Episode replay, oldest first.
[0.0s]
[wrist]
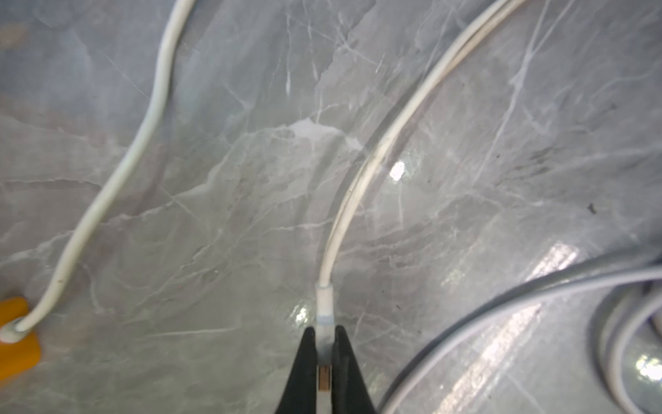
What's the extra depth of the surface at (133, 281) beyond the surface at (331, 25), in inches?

1.1 inches

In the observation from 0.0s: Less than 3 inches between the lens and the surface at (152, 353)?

no

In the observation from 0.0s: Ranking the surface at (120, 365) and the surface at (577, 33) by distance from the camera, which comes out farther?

the surface at (120, 365)

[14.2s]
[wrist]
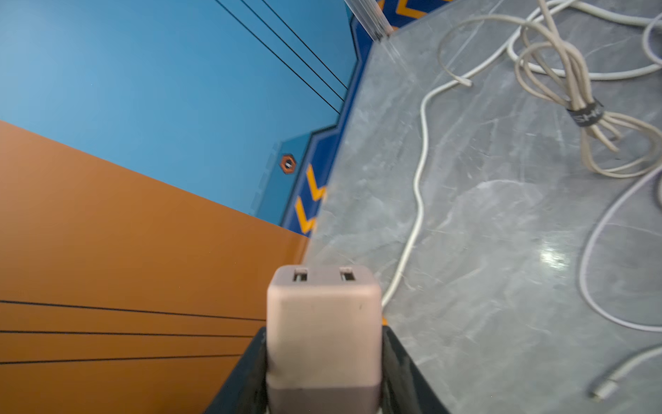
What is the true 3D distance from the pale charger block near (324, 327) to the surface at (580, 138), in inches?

15.2 inches

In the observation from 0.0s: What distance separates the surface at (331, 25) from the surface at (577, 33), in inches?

4.1 inches

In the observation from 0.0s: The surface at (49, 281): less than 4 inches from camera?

no

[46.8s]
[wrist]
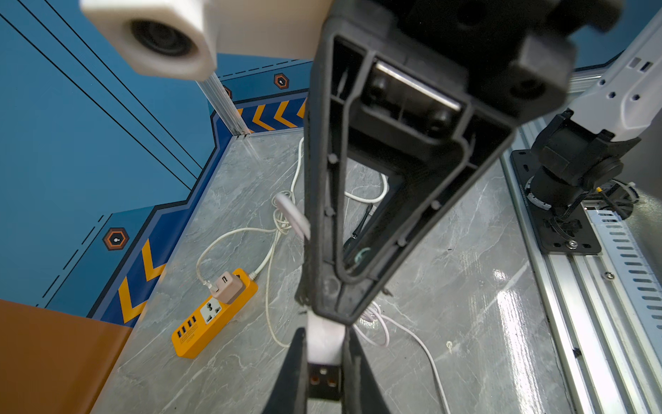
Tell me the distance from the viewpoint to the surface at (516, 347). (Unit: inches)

12.7 inches

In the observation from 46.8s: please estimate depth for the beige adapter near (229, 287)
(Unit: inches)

15.6 inches

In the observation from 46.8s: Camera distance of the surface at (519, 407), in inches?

11.6 inches

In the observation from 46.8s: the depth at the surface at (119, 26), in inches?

2.7 inches

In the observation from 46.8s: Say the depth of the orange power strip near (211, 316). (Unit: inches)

16.5 inches

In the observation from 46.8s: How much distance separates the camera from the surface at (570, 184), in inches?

12.8 inches

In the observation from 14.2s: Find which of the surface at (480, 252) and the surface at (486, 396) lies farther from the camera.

the surface at (480, 252)

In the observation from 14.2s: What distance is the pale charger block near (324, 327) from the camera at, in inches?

3.1 inches

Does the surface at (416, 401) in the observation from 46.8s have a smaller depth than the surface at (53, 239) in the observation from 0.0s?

no

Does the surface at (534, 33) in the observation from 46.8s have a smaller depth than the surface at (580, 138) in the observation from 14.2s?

yes

